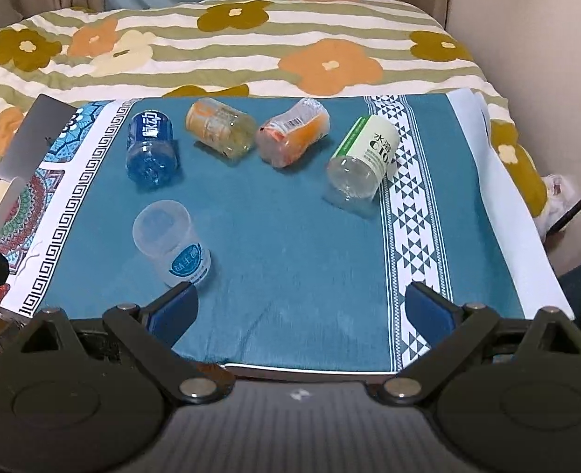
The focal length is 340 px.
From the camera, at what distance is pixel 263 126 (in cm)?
39.6

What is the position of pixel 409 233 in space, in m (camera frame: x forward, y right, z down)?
(0.371, 0.132, -0.001)

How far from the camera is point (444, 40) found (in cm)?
92.9

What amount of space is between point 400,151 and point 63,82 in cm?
111.5

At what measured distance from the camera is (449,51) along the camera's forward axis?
0.87 metres

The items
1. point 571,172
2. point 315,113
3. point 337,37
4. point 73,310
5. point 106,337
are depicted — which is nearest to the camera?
point 106,337

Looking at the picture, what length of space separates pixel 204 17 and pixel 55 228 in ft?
3.25

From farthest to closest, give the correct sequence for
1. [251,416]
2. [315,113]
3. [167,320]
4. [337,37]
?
[337,37], [315,113], [167,320], [251,416]

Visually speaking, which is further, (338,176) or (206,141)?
(206,141)

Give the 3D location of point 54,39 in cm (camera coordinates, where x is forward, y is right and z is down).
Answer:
(101.6, -99.2, -78.1)

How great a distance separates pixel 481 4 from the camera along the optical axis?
0.90 metres

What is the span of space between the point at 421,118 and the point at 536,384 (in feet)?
1.63

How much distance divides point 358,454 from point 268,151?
0.39 meters

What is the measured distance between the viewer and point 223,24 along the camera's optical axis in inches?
39.23

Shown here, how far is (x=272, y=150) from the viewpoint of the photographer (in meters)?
0.40

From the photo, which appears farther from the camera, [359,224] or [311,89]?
[311,89]

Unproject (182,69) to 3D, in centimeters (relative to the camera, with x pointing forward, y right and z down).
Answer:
(88.5, -31.6, -47.1)

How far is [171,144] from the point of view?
0.41m

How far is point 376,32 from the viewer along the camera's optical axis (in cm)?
96.1

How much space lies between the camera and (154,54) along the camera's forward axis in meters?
0.93

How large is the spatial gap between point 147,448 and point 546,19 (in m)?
1.10

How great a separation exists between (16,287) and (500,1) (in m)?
1.41

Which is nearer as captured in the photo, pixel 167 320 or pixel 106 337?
pixel 106 337
